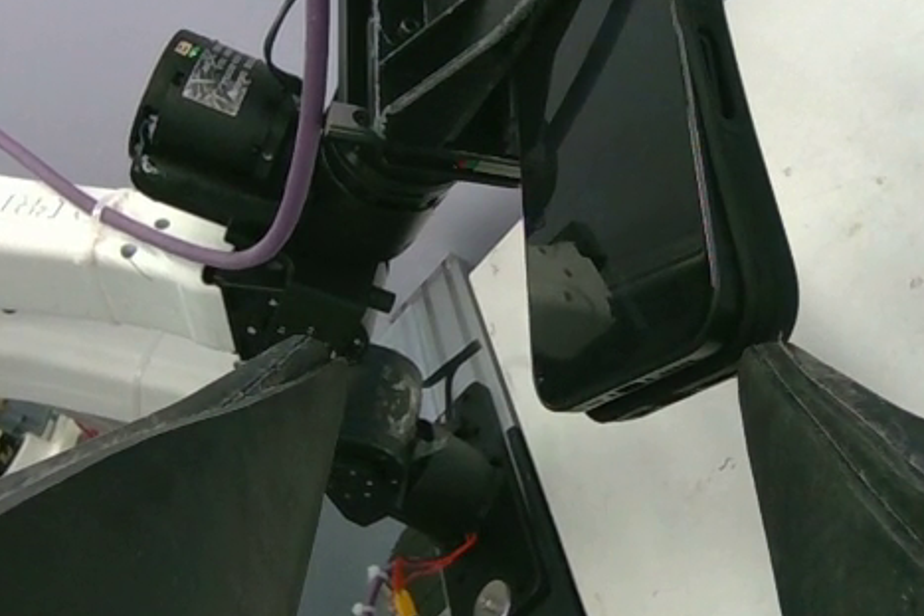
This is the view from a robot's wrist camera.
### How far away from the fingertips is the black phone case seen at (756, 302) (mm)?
40mm

